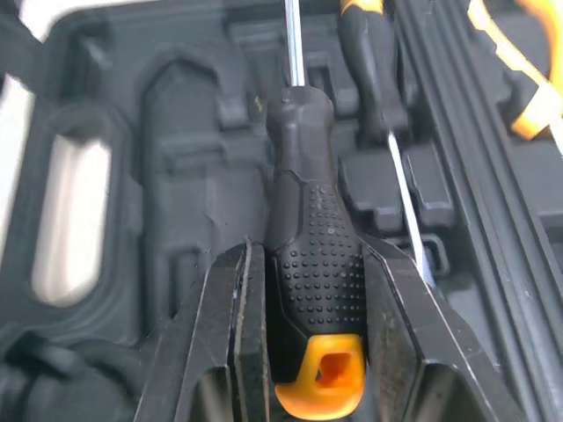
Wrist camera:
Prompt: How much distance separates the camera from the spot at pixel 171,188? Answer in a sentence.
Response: I'd say 159 millimetres.

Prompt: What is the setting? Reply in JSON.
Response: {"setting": "open black molded tool case"}

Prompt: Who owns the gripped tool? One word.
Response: Unknown

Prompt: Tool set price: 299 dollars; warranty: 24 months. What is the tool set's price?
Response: The tool set's price is 299 dollars.

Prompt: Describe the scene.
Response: A black gripper holds a black and orange screwdriver by its handle. Below it is an open black tool case with molded slots, many of them empty. Another black and orange screwdriver and some orange-handled tools can be seen in the case.

